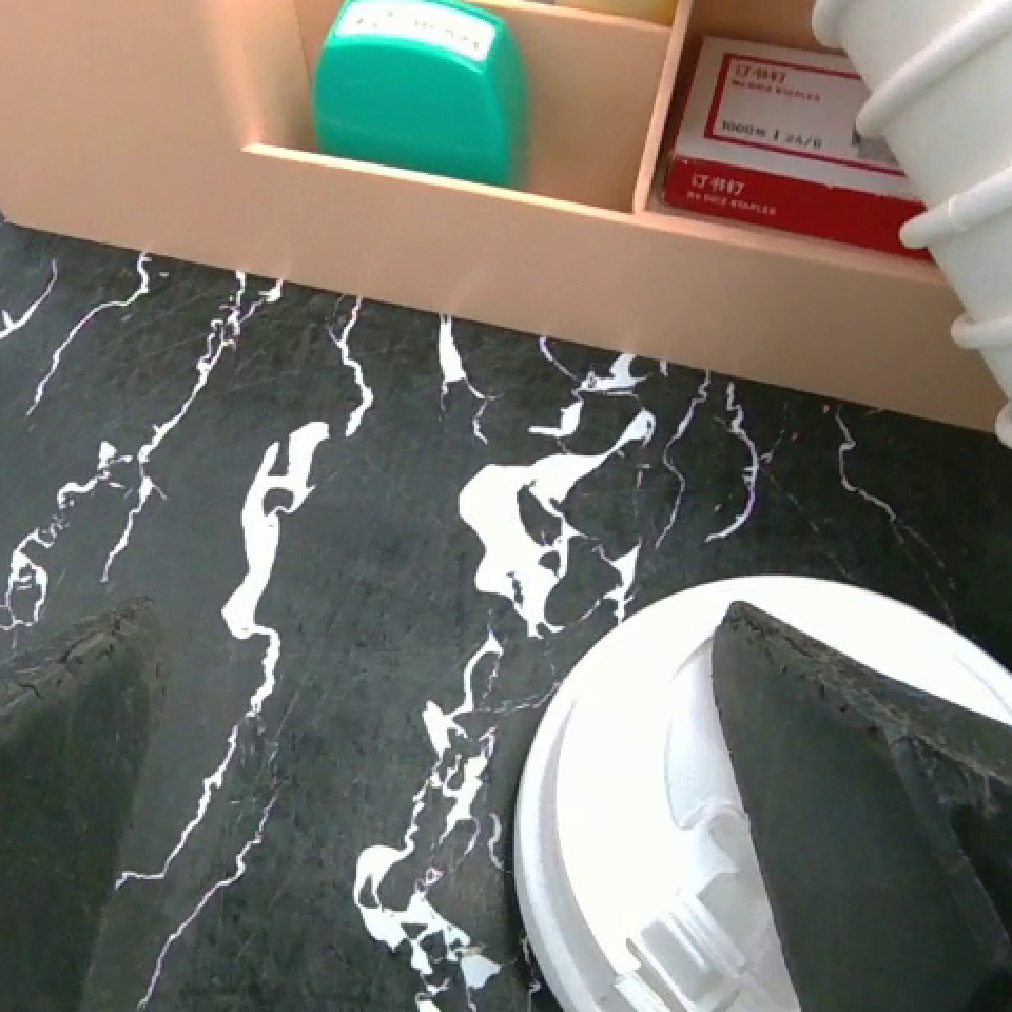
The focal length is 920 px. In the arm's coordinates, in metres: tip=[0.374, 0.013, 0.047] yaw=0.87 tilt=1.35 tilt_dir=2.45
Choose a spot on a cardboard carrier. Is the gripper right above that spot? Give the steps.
Cardboard carrier: at (119, 104)
Spot straight below the gripper: (446, 684)
Error right in the image: about -0.068 m
Error up in the image: about 0.110 m
Image right, in the arm's axes = (cos(yaw), sin(yaw)) = (cos(0.87), sin(0.87)) = (0.645, 0.764)
Image up, in the arm's axes = (-sin(yaw), cos(yaw)) = (-0.764, 0.645)
Move = error right * image right + error up * image up = -0.068 * (0.645, 0.764) + 0.110 * (-0.764, 0.645) = (-0.128, 0.019) m
Goal = tip + move = (0.374, 0.013) + (-0.128, 0.019) = (0.246, 0.032) m
Distance to move = sqrt((-0.128)^2 + 0.019^2) = 0.129 m
Lined up (within 0.02 m)? 0.129 >= 0.02, so no
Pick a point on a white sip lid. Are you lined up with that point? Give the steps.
White sip lid: at (646, 916)
Spot straight below the gripper: (446, 684)
Error right in the image: about 0.030 m
Error up in the image: about -0.044 m
Image right, in the arm's axes = (cos(yaw), sin(yaw)) = (cos(0.87), sin(0.87)) = (0.645, 0.764)
Image up, in the arm's axes = (-sin(yaw), cos(yaw)) = (-0.764, 0.645)
Move = error right * image right + error up * image up = 0.030 * (0.645, 0.764) + (-0.044) * (-0.764, 0.645) = (0.053, -0.005) m
Goal = tip + move = (0.374, 0.013) + (0.053, -0.005) = (0.427, 0.008) m
Distance to move = sqrt(0.053^2 + (-0.005)^2) = 0.053 m
Lined up (within 0.02 m)? 0.053 >= 0.02, so no
